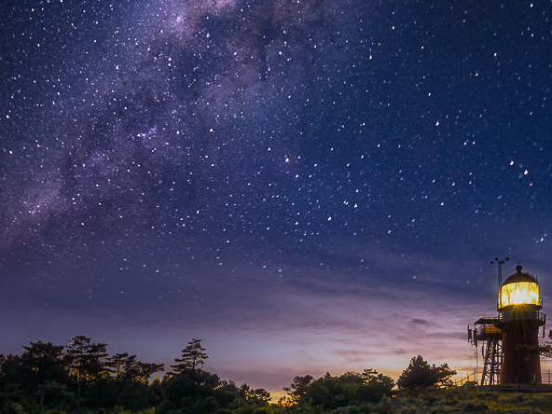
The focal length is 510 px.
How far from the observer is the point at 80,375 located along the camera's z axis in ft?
194

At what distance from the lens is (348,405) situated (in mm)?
41048

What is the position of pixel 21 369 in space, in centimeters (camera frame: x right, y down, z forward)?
(-3128, 2012, 5920)

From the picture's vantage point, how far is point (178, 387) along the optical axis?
1004 inches

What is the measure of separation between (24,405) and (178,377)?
33.8m

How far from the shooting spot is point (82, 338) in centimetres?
6083

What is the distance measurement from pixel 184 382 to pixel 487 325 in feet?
98.9

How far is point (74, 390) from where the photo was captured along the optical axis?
58.6m

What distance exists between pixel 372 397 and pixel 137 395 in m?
28.3

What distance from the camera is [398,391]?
43570mm

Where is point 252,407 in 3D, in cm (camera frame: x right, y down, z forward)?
(-250, 1812, 4618)

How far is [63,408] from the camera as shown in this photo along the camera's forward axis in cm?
5173

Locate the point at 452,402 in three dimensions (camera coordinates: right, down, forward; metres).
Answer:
(10.42, 11.95, 32.96)

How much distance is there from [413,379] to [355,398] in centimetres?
680

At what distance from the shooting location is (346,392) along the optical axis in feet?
144

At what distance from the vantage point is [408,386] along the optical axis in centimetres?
4511

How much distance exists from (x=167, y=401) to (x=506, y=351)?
2918cm

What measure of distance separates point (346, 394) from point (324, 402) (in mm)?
1918
